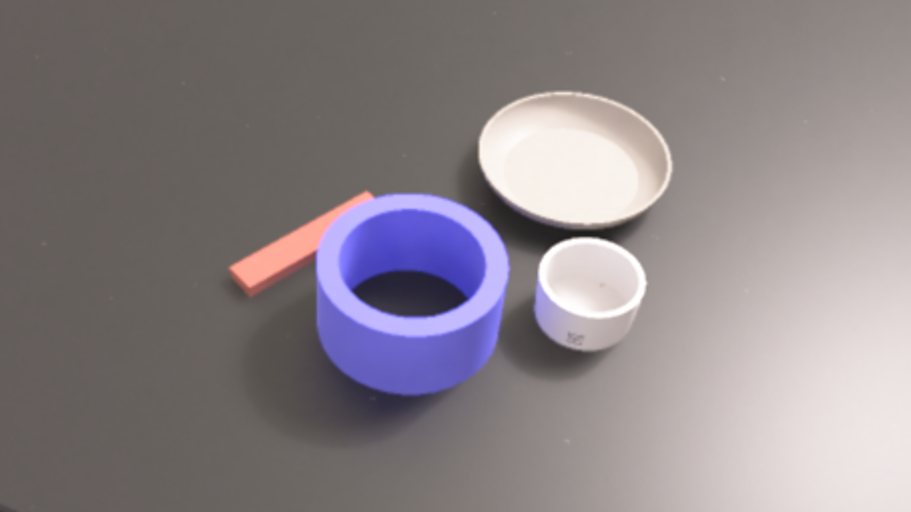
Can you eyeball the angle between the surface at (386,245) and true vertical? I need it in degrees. About 0°
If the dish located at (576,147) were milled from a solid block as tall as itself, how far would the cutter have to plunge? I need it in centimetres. About 1.5 centimeters
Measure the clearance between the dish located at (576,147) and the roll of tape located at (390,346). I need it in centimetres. About 4.7 centimeters
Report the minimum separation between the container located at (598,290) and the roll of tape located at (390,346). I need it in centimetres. About 2.0 centimeters
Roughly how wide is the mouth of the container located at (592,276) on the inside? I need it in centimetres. About 5.0 centimeters
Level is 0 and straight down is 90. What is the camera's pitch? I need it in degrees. About 47°
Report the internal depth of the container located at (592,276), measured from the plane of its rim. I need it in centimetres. About 2.7 centimeters
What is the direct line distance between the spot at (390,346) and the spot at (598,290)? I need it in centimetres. About 14.2 centimeters
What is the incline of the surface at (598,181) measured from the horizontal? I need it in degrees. About 0°
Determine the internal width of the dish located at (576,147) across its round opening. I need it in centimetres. About 11.0 centimeters
